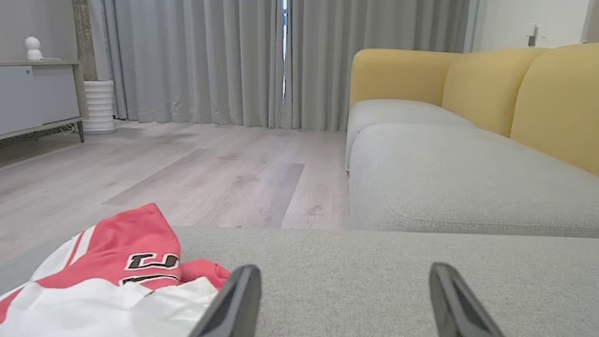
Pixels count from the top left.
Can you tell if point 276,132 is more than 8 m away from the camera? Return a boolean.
false
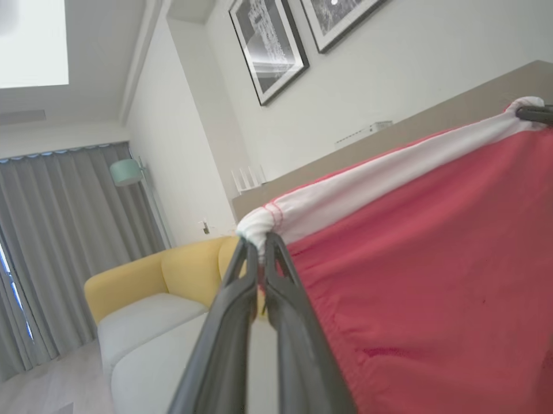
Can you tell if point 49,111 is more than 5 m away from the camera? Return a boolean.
false
